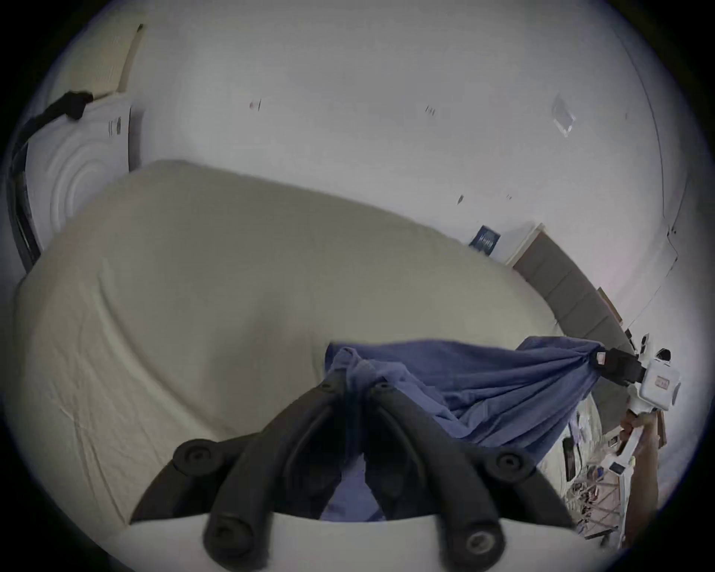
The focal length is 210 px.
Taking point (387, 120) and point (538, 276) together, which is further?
point (538, 276)

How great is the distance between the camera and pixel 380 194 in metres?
0.84

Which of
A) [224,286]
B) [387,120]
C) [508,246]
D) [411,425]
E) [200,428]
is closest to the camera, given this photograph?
[411,425]

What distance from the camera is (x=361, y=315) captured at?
386mm

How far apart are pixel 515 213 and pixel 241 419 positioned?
4.554 ft

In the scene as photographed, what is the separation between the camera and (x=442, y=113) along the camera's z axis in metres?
0.60

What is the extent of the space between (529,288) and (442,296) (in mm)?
788

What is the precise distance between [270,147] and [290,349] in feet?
2.54

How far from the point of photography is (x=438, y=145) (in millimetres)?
702

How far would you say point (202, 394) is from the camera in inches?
7.57

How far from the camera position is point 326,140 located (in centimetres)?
67.2

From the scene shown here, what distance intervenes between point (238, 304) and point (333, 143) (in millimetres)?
697

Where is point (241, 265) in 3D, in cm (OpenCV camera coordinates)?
(-21.9, -4.0, 35.6)

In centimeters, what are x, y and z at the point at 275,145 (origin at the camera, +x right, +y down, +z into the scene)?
(-31.9, -54.7, 65.7)

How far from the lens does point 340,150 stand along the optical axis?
2.308ft

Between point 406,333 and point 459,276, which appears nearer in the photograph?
point 406,333

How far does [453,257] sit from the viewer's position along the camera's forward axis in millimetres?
758

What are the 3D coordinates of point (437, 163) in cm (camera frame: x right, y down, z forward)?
(33.5, -52.3, 75.7)

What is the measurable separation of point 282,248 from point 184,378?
31.7 centimetres

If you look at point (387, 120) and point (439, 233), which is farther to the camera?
point (439, 233)

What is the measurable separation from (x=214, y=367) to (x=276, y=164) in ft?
2.55

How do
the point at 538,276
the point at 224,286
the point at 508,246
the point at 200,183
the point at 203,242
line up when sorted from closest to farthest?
the point at 224,286
the point at 203,242
the point at 200,183
the point at 538,276
the point at 508,246

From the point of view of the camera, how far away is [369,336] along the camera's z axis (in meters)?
0.36
